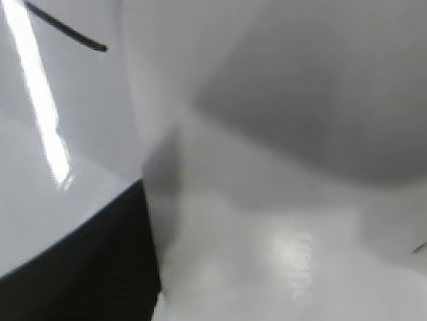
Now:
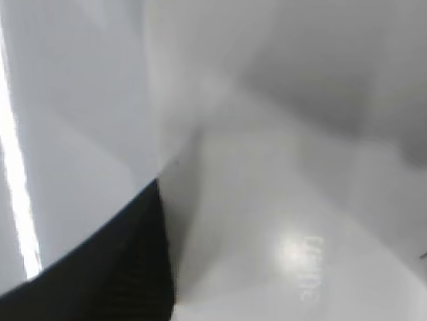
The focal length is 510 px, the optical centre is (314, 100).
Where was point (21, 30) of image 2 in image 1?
out of view
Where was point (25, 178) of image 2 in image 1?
out of view
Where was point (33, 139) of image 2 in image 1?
out of view
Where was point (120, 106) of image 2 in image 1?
out of view
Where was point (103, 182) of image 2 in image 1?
out of view
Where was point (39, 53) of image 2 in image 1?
out of view
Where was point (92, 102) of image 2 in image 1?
out of view
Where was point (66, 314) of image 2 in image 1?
on the gripper
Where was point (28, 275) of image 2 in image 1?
out of view
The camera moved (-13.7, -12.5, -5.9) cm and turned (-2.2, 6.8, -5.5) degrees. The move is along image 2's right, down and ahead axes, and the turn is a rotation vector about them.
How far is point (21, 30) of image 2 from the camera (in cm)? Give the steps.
Match in image 1: out of view, so can't triangulate
Estimated depth ~ 11.5 cm
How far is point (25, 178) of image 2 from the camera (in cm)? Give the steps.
Match in image 1: out of view, so can't triangulate
Estimated depth ~ 13.3 cm
